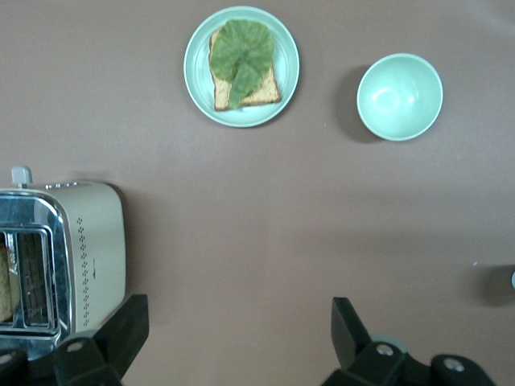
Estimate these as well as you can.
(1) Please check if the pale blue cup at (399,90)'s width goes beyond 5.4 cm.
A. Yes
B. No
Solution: A
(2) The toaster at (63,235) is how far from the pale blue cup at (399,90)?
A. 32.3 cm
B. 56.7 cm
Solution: B
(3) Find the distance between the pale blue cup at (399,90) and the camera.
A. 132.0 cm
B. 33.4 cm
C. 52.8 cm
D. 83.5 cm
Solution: C
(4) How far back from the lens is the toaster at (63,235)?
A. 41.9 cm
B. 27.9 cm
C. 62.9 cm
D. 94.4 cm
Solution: A
